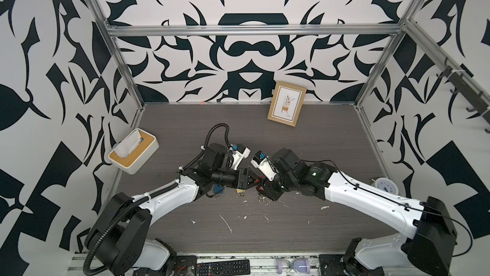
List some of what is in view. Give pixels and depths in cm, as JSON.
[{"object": "purple hourglass timer", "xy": [302, 265], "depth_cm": 73.4}, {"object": "black remote control", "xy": [213, 269], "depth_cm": 73.8}, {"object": "white tissue box wooden lid", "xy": [127, 156], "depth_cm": 97.2}, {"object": "wooden picture frame", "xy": [287, 102], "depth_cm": 111.6}, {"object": "white alarm clock", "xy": [386, 183], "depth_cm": 92.4}]
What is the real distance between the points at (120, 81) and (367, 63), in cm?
118.1
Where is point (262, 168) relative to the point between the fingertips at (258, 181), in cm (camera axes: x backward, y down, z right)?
8.3, -5.7, 0.4
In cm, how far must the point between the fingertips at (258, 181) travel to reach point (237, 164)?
10.7
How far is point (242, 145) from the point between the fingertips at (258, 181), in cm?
13.5
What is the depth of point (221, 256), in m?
0.783
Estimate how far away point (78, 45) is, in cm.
81.6
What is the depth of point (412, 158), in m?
0.909
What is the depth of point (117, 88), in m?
1.064
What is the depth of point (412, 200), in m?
0.458
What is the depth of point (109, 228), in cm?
39.7
